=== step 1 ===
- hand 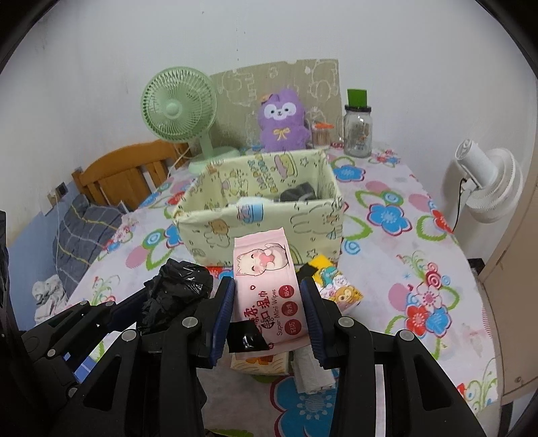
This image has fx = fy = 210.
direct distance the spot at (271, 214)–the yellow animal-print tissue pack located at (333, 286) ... 100 millimetres.
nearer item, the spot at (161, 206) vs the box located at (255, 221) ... The box located at (255, 221).
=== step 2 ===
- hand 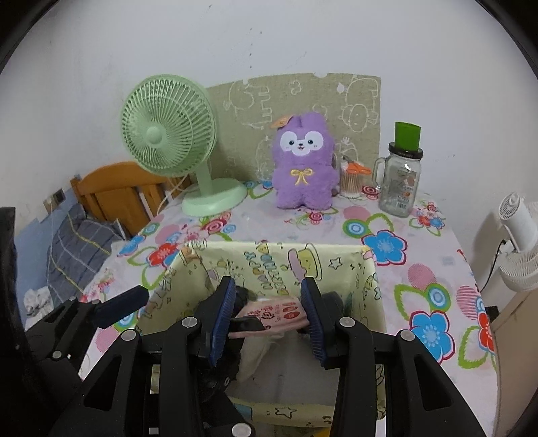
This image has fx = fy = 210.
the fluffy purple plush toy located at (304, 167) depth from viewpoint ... 389 millimetres.
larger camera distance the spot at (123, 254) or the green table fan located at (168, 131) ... The spot at (123, 254).
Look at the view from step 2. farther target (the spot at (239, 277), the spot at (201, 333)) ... The spot at (239, 277).
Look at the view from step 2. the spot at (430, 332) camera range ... 174 millimetres.
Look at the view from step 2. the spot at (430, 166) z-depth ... 397 millimetres.
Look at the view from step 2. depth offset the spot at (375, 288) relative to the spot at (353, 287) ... -49 millimetres.
